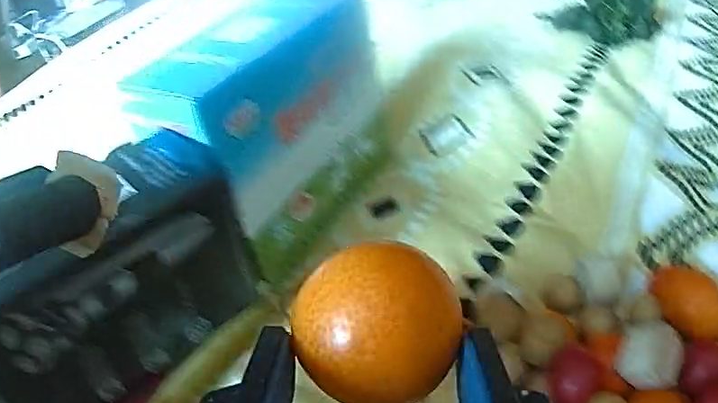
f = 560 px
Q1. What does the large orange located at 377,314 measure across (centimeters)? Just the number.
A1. 3.5

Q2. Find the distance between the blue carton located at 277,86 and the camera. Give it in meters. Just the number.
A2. 0.324

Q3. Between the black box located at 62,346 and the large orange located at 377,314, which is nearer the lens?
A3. large orange

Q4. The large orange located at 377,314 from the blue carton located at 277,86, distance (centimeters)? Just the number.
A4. 24.5

